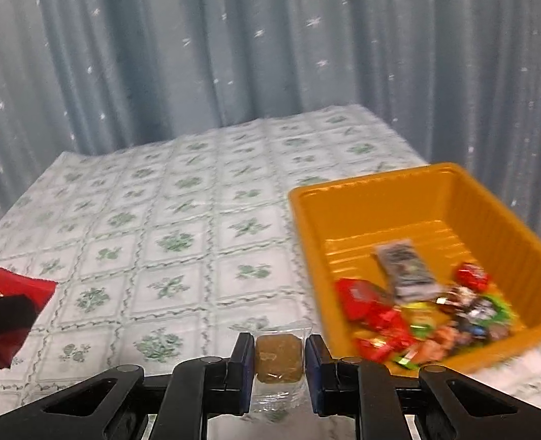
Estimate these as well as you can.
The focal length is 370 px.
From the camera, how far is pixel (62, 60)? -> 79 centimeters
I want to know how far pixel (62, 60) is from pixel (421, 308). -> 93 centimeters
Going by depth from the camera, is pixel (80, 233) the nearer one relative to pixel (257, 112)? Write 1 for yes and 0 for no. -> 1
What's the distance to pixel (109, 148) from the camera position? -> 92 centimeters
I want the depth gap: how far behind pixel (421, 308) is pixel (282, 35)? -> 52 centimeters
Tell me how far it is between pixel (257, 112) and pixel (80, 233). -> 55 centimeters
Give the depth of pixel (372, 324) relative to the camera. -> 30 centimeters
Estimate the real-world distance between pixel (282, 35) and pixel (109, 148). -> 51 centimeters
